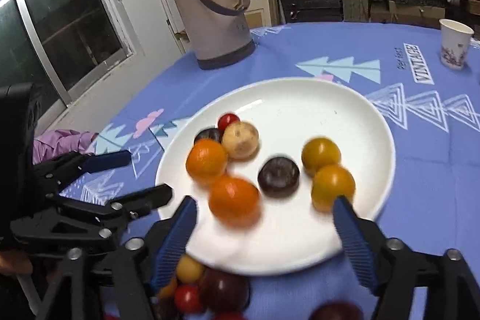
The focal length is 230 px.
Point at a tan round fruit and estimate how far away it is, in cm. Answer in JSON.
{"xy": [240, 141], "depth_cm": 24.5}
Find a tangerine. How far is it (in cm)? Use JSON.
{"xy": [207, 156], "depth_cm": 21.7}
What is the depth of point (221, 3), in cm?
42.3
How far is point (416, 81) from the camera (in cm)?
30.0
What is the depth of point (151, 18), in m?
1.231
